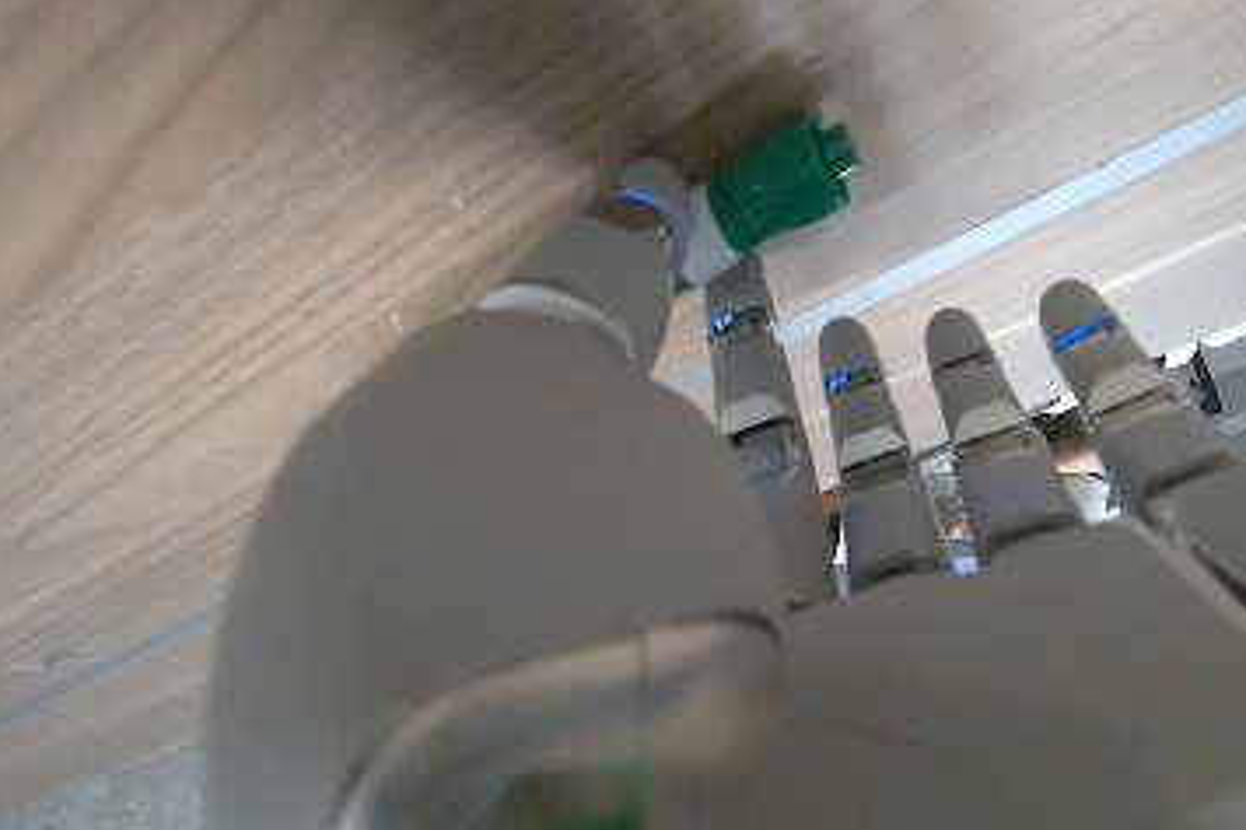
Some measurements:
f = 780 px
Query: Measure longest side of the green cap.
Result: 0.027 meters
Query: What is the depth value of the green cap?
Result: 0.144 meters
